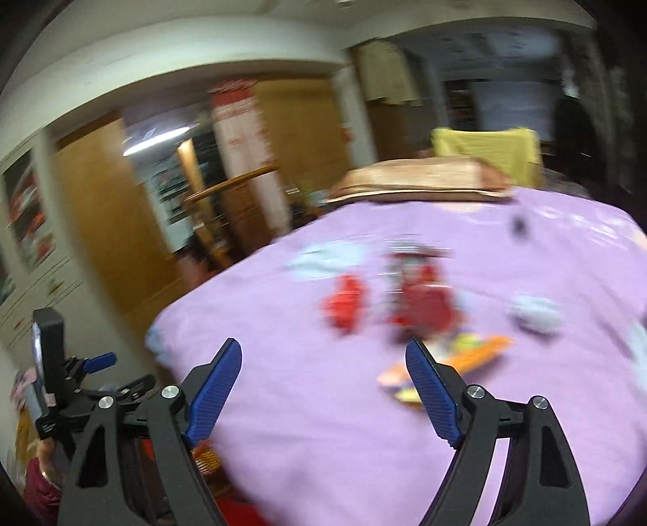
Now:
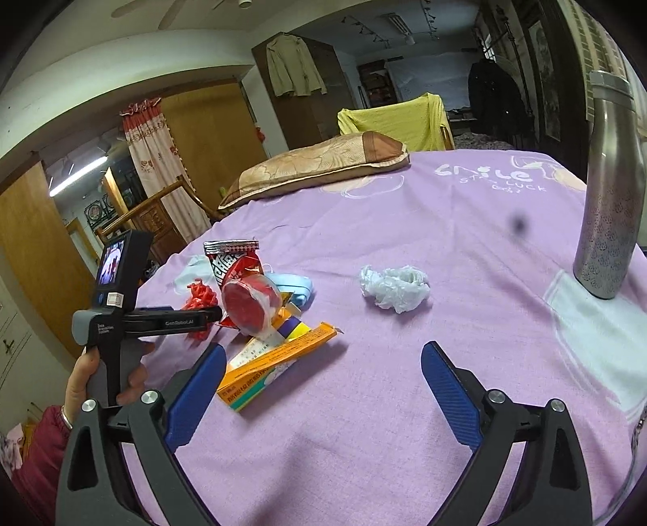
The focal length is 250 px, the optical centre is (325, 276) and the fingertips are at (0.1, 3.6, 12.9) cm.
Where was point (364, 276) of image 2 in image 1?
[518, 299]
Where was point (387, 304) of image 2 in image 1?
[534, 326]
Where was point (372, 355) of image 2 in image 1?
[524, 366]
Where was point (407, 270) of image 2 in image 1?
[548, 301]
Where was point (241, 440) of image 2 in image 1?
[414, 436]
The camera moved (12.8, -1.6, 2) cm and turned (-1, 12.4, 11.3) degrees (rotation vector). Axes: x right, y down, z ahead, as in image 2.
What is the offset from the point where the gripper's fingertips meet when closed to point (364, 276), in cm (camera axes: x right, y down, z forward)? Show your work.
In image 1: (518, 299)
Lens distortion: too large to triangulate
Depth by eye: about 23.0 cm
Right of the camera = (x - centre x) * depth / focal length = (364 - 325) * 23.0 / 250 = 3.6 cm
Down from the camera = (y - centre y) * depth / focal length = (276 - 276) * 23.0 / 250 = 0.0 cm
Offset = (right, down, depth) - fingertips = (3.6, 0.0, 23.0) - (0.1, 3.6, 12.9) = (3.5, -3.6, 10.1) cm
Is that point where the fingertips would close? no
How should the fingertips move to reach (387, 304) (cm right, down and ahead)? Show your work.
In image 1: (534, 326)
Lens distortion: too large to triangulate
Depth by eye: about 21.2 cm
Right of the camera = (x - centre x) * depth / focal length = (387 - 325) * 21.2 / 250 = 5.3 cm
Down from the camera = (y - centre y) * depth / focal length = (304 - 276) * 21.2 / 250 = 2.4 cm
Offset = (right, down, depth) - fingertips = (5.3, 2.4, 21.2) - (0.1, 3.6, 12.9) = (5.2, -1.2, 8.3) cm
Is that point where the fingertips would close? no
